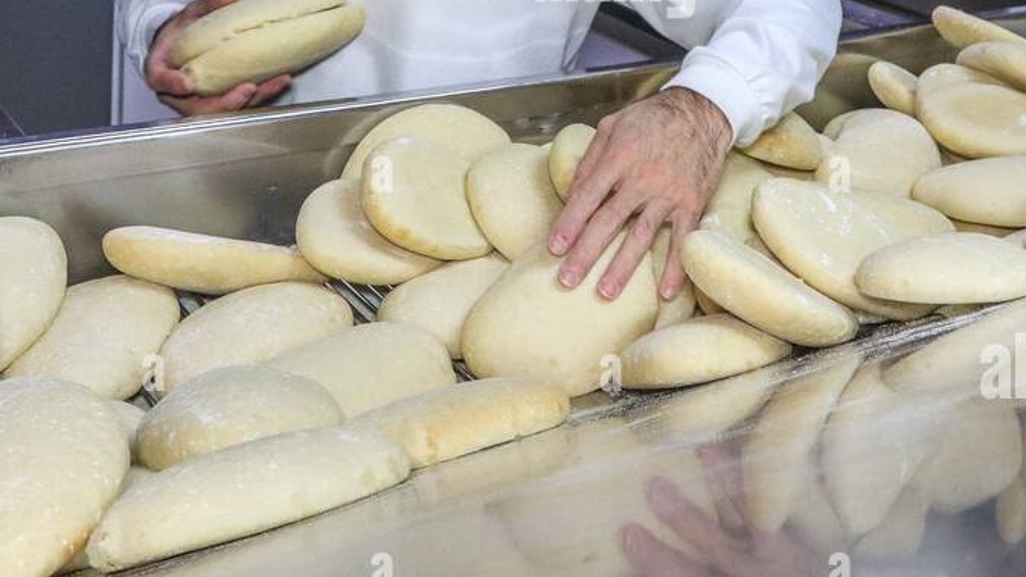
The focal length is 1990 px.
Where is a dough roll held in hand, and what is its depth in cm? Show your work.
Location: (267, 34)
Edge pixels: (174, 64), (362, 8)
Apparent size = sqrt((362 - 174)**2 + (64 - 8)**2) = 196 px
Real size ~ 14.3 cm
Depth = focal length * real size / apparent size = 1990 * 14.3 / 196 = 145.2 cm
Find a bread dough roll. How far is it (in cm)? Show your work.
Location: (244, 492)
Edge pixels: (90, 539), (395, 448)
Apparent size = sqrt((395 - 90)**2 + (539 - 448)**2) = 318 px
Real size ~ 14.6 cm
Depth = focal length * real size / apparent size = 1990 * 14.6 / 318 = 91.4 cm
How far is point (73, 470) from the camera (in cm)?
91.8
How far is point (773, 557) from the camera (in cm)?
87.7
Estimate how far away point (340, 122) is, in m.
1.27
